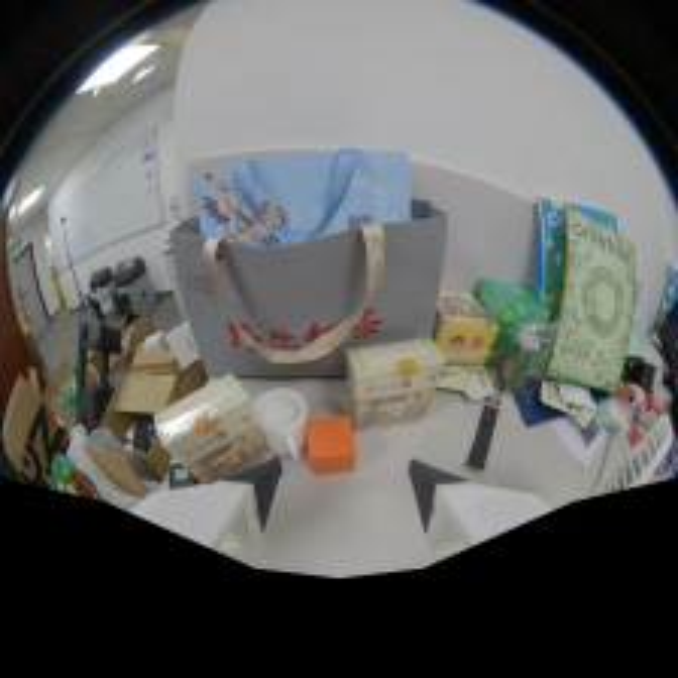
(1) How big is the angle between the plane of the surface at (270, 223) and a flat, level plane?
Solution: 90 deg
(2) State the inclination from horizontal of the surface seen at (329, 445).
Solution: 4 deg
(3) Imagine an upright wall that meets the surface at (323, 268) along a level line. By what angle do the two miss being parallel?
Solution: 13 deg
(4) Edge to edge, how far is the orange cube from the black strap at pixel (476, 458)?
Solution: 13.9 centimeters
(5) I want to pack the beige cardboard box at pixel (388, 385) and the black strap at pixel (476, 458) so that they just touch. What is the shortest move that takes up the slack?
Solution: 7.2 centimeters
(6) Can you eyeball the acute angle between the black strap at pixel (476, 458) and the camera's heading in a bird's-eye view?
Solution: 37 deg
